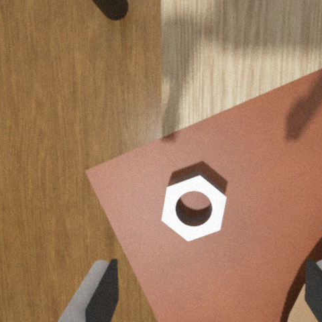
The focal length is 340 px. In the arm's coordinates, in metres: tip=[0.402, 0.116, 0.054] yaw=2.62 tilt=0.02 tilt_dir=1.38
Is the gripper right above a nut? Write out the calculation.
Nut: pixel (197, 222)
Going straight down, the gripper lands at: (198, 190)
Gap right in the image ≈ -0.001 m
Gap up in the image ≈ -0.019 m
Image right, in the arm's axes = (cos(yaw), sin(yaw)) = (cos(2.62), sin(2.62)) = (-0.867, 0.498)
Image up, in the arm's axes = (-sin(yaw), cos(yaw)) = (-0.498, -0.867)
Move = gap right · image right + gap up · image up = -0.001 · (-0.867, 0.498) + (-0.019) · (-0.498, -0.867) = (0.010, 0.016) m
Goal = tip + move = (0.402, 0.116) + (0.010, 0.016) = (0.412, 0.132) m
Length of the move = √(0.010² + 0.016²) = 0.019 m
Lined up (within 0.02 m)? 0.019 < 0.02, so yes
